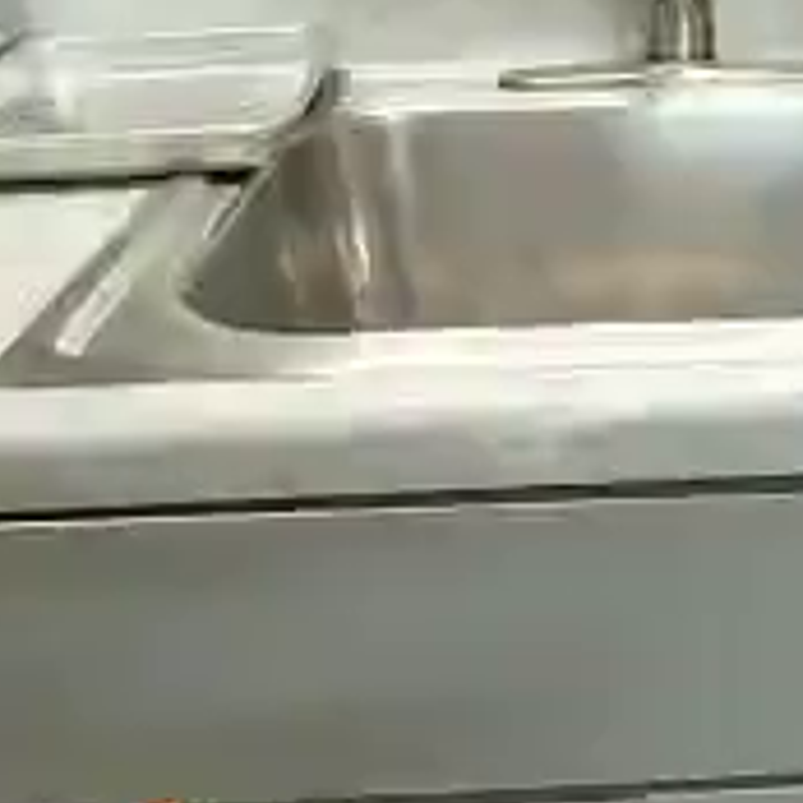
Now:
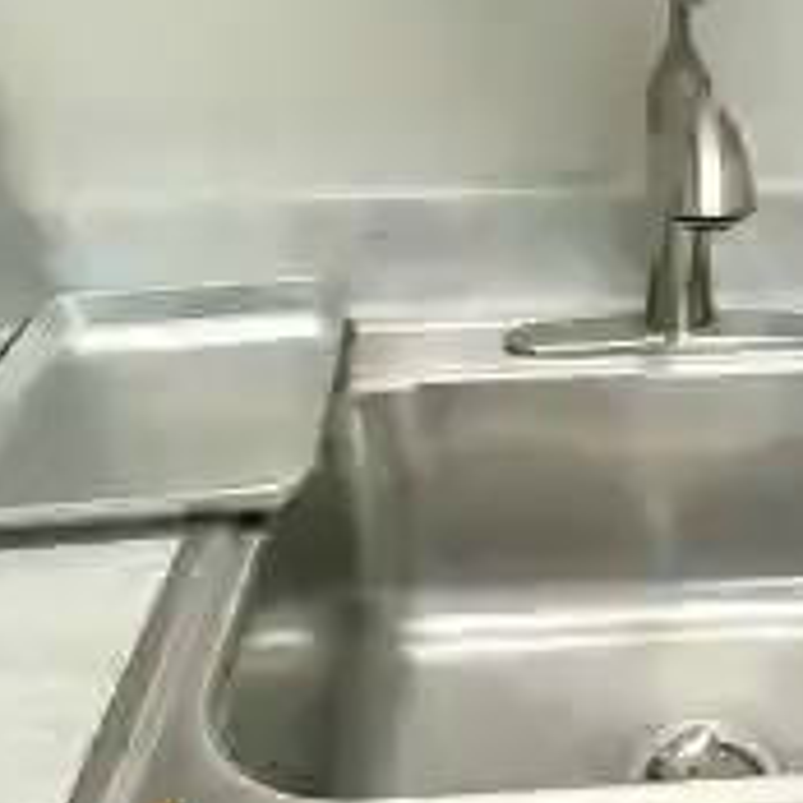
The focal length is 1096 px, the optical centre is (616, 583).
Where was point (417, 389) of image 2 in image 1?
[407, 118]
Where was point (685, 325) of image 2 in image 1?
[687, 56]
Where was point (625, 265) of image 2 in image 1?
[624, 9]
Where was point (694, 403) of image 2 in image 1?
[696, 136]
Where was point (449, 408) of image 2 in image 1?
[441, 136]
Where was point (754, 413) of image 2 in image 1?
[759, 145]
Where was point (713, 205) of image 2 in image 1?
out of view
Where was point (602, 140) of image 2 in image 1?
out of view
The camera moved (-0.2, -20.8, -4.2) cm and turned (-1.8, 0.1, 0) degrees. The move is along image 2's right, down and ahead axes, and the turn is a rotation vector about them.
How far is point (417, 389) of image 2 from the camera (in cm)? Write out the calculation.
In image 1: (407, 118)
Lens distortion: small
Without the rotation = (407, 118) rotated by (1.8, -0.1, 0) degrees = (402, 77)
Shift in y = 77 - 389 = -312 px
Pixels from centre = 77 - 583 = -506 px
Depth = (focal length × move down - pixels from centre × move ahead) / shift = (1096 × (-20.8) - (-506) × (-4.2)) / (-312) = (-22796.8 - 2125.2) / (-312) = -24922 / (-312) = 79.9 cm
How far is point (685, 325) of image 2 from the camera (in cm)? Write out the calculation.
In image 1: (687, 56)
Lens distortion: small
Without the rotation = (687, 56) rotated by (1.8, -0.1, 0) degrees = (686, 13)
Shift in y = 13 - 325 = -312 px
Pixels from centre = 13 - 583 = -570 px
Depth = (focal length × move down - pixels from centre × move ahead) / shift = (1096 × (-20.8) - (-570) × (-4.2)) / (-312) = (-22796.8 - 2394) / (-312) = -25190.8 / (-312) = 80.7 cm
